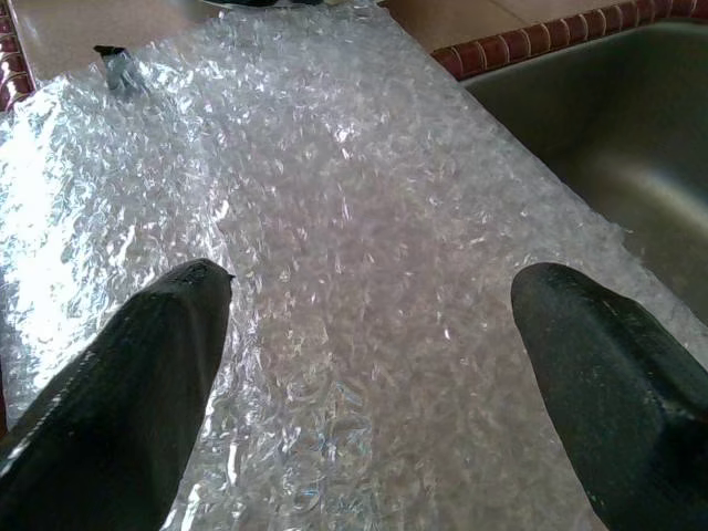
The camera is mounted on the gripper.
Question: Does the gap between the lens and the spot at pixel <298, 53> exceed 0.13 m? Answer yes or no.
Answer: Yes.

Question: Which is the closer of the two, the spot at pixel <39, 25> or the spot at pixel <554, 382>? Use a full sentence.
Answer: Looking at the spot at pixel <39, 25> and the spot at pixel <554, 382>, what sits nearer the lens is the spot at pixel <554, 382>.

Question: How much distance separates the camera from the spot at pixel <285, 503>? Use a full sentence.
Answer: From the viewpoint of this photo, the spot at pixel <285, 503> is 0.098 m away.

